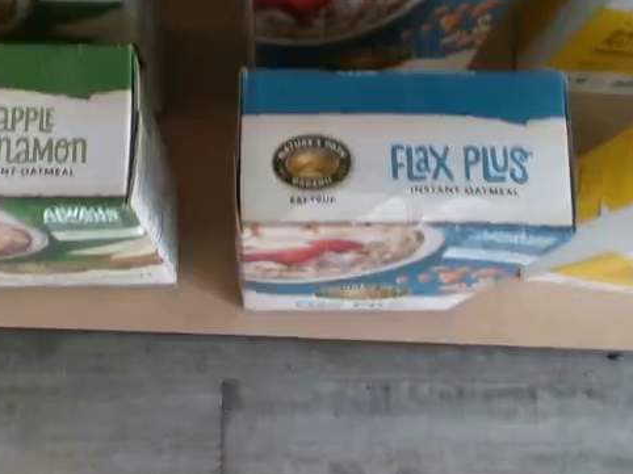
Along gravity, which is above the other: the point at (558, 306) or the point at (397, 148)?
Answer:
The point at (397, 148) is higher.
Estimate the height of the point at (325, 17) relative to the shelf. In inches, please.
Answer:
It's 5.2 in up.
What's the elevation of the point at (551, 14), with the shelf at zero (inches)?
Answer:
It's 2.3 in up.
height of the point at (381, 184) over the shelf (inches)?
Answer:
It's 8.1 in up.
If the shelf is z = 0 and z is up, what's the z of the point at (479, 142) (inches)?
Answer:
Its height is 8.0 in.
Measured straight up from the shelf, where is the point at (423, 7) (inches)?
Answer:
It's 5.2 in up.
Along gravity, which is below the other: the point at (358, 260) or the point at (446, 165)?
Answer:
The point at (358, 260) is lower.
